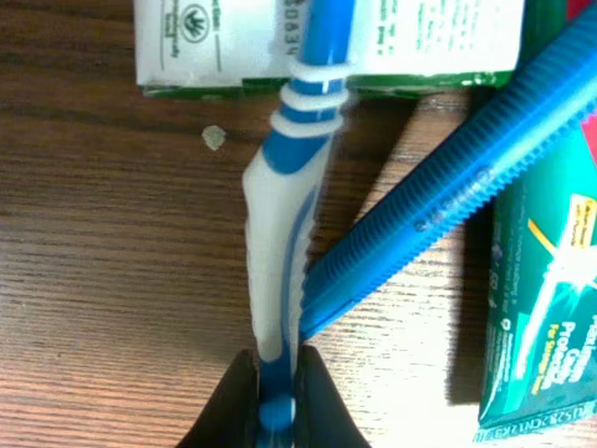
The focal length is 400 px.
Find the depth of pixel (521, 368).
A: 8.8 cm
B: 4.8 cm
A
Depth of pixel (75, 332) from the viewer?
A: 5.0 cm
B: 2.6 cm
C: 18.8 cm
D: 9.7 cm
D
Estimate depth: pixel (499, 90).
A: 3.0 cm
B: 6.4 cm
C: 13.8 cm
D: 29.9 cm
B
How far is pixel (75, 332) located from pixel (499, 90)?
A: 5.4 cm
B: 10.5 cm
B
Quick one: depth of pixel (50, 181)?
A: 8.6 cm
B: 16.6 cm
A
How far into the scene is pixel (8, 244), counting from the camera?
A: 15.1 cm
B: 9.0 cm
B
